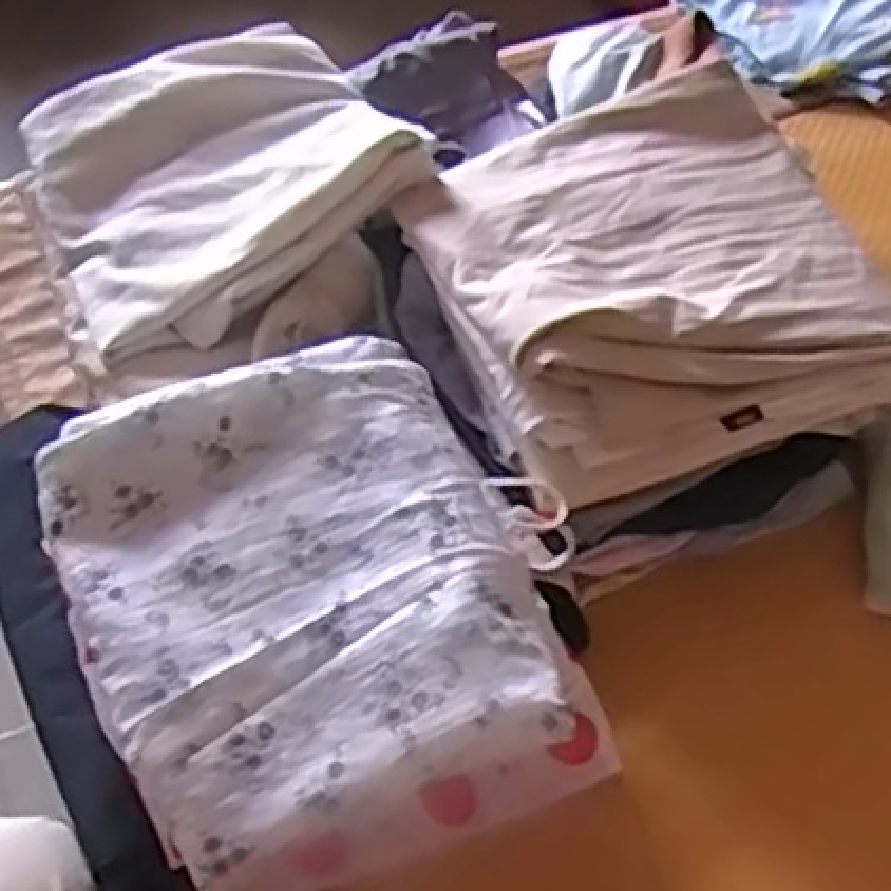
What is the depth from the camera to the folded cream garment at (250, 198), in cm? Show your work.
Opposite edges: (59, 270), (428, 133)
Real span parallel to the image plane ≈ 24.8 cm
Span in the image = √((428 - 59)² + (270 - 133)²) = 394 px
Focal length ≈ 1240 px
Distance from the camera = focal length × real span / span in the image = 1240 × 24.8 / 394 = 78.1 cm
